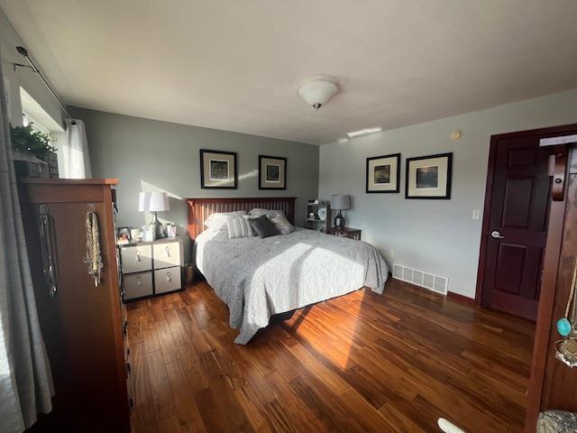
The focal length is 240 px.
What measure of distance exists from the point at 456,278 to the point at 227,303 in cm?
292

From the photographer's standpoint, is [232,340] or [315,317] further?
[315,317]

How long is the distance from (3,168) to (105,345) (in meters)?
0.85

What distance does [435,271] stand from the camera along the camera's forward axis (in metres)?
3.33

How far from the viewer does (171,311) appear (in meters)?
2.71

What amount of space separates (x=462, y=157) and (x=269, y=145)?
116 inches

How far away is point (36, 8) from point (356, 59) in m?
1.95

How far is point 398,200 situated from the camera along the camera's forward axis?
375 cm

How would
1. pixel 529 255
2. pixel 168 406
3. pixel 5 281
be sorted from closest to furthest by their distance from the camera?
pixel 5 281, pixel 168 406, pixel 529 255

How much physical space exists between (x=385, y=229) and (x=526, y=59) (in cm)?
259

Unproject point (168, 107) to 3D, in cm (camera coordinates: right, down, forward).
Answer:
(-144, -130, 285)

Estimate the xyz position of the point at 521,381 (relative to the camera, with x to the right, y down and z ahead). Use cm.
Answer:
(172, 121, 176)

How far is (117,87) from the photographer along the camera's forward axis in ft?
7.57

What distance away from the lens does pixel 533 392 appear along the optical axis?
36.0 inches

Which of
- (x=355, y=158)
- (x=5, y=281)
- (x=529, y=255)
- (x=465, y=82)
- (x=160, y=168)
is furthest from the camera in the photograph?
(x=355, y=158)

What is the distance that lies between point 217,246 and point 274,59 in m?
2.08

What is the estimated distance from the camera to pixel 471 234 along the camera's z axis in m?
2.98

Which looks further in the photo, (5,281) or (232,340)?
(232,340)

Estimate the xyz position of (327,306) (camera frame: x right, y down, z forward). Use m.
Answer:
(0.47, 1.08, 2.86)

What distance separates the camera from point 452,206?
315 centimetres

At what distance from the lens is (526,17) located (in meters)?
1.33

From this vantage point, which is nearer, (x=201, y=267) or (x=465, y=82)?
(x=465, y=82)

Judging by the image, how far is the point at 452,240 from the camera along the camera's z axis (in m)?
3.16
